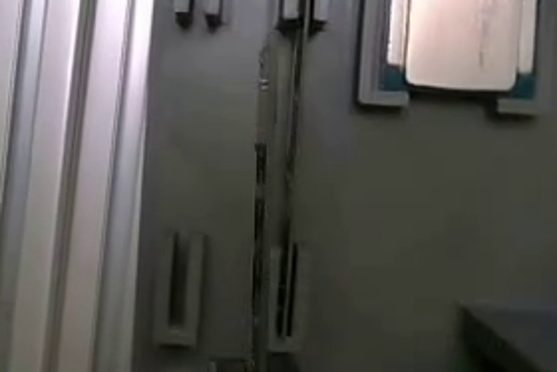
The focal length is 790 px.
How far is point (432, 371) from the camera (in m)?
0.277
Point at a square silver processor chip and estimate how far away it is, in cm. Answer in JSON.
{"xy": [462, 4], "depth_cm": 26.2}
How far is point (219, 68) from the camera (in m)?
0.279
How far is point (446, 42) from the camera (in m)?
0.263
